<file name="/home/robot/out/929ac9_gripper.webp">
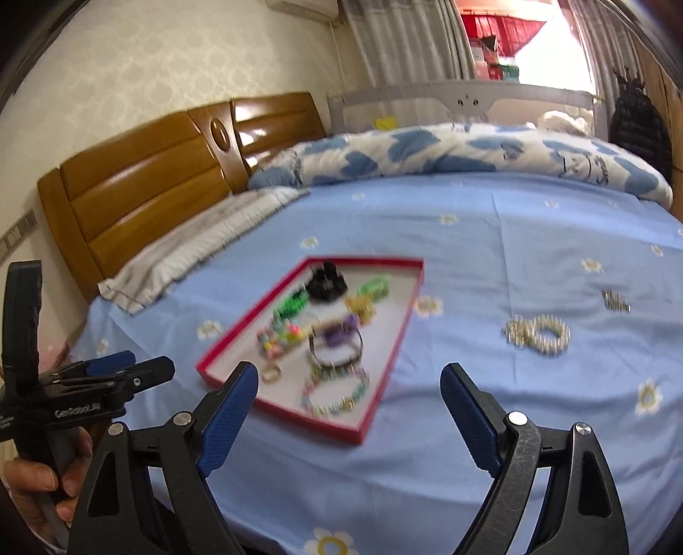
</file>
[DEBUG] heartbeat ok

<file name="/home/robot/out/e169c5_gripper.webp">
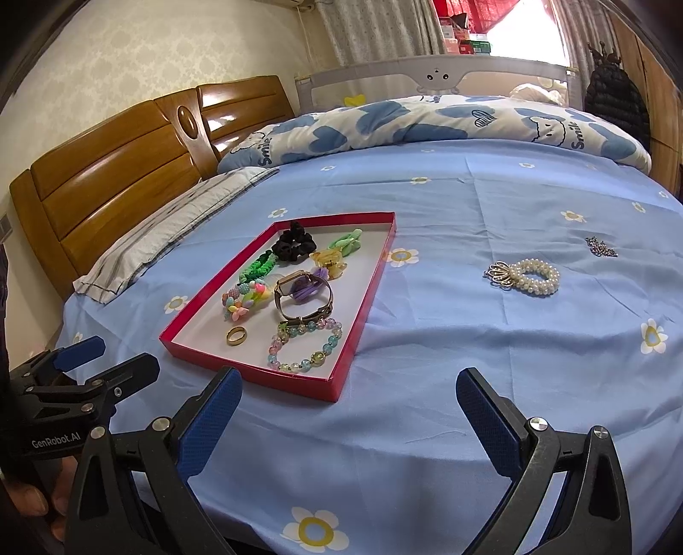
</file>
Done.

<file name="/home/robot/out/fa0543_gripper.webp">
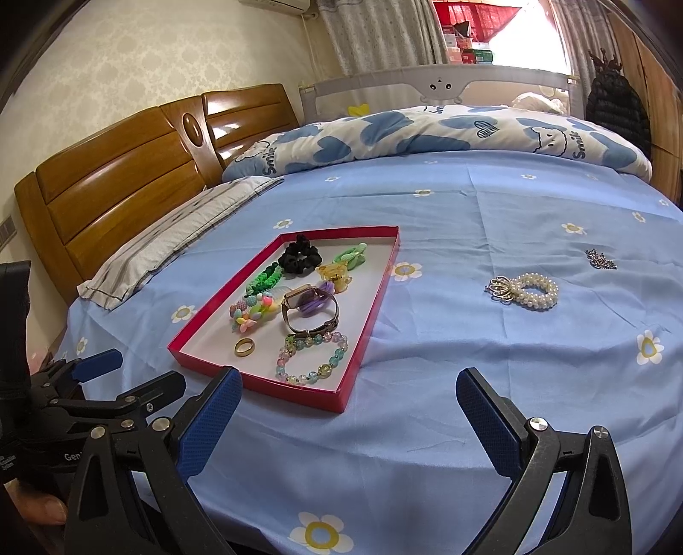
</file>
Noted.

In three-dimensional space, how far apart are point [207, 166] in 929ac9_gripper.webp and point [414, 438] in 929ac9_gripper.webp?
1253mm.
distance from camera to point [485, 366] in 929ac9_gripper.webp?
235mm.
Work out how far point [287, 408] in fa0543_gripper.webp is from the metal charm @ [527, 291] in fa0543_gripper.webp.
269mm.
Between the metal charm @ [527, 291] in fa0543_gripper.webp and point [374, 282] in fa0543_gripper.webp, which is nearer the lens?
The metal charm @ [527, 291] in fa0543_gripper.webp.
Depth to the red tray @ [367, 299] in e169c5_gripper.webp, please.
237mm.
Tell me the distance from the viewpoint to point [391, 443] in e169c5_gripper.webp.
144mm.
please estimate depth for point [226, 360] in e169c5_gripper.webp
192mm.
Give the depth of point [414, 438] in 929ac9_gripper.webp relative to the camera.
189mm.
